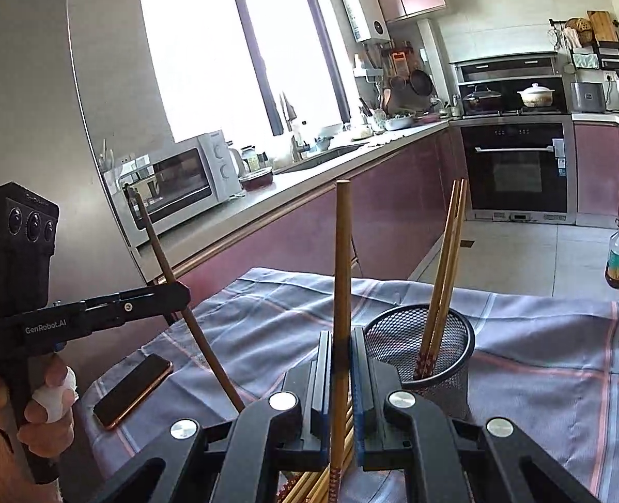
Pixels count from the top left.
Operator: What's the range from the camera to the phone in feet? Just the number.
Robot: 1.2
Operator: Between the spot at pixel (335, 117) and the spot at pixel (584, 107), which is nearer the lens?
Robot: spot at pixel (584, 107)
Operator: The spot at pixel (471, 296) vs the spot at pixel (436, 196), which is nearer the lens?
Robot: spot at pixel (471, 296)
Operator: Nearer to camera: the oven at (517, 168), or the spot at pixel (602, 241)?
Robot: spot at pixel (602, 241)
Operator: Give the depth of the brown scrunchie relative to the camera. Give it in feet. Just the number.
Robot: Not in frame
